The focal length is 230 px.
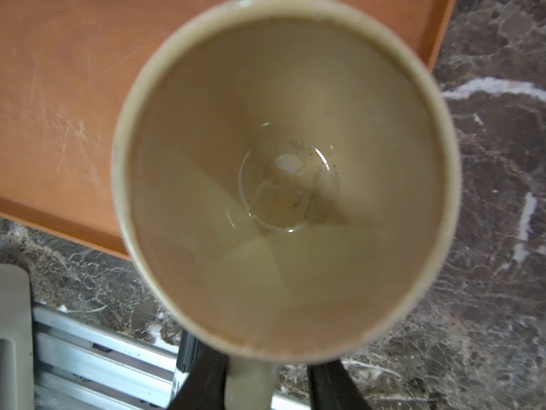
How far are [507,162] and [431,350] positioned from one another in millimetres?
118

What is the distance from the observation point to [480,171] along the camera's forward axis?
0.457ft

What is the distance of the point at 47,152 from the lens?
15.2 centimetres

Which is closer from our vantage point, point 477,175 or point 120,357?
point 477,175

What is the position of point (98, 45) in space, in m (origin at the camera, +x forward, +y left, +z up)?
(0.142, 0.111, 0.094)

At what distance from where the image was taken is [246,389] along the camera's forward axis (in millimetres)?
71

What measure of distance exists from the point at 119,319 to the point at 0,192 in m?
0.119

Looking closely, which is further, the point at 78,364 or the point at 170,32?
the point at 78,364

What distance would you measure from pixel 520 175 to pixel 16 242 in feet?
1.112

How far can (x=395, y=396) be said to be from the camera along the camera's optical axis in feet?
0.519

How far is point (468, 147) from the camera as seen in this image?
0.453 feet

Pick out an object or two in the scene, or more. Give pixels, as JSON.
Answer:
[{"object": "squat cream-yellow glazed mug", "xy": [282, 177]}]

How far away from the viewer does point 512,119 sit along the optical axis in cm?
13.5

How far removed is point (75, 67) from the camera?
0.145 m

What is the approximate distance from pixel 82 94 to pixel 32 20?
5.2cm

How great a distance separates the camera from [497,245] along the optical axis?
143 mm

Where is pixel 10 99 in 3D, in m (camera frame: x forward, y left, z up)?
(0.150, 0.177, 0.067)
